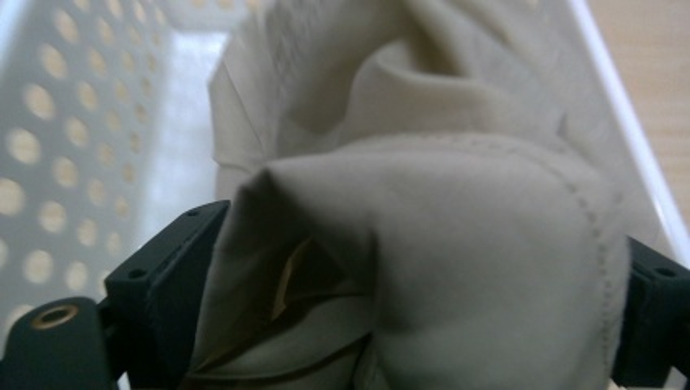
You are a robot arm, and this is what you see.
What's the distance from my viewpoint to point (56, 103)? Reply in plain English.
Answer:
The camera is 10.2 centimeters from point (56, 103).
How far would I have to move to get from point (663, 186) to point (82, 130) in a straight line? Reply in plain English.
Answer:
My estimate is 26.8 centimeters.
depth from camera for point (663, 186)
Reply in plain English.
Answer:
It's 18.9 centimeters away.
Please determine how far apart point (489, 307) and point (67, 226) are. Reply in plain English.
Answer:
Just about 11.7 centimeters.
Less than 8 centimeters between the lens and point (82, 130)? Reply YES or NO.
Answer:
NO
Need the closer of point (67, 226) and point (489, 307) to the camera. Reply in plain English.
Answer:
Point (489, 307) is closer to the camera.
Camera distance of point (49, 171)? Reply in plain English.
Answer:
The camera is 9.8 centimeters from point (49, 171).
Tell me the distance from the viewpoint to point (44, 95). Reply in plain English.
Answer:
I'd estimate 9.8 centimeters.
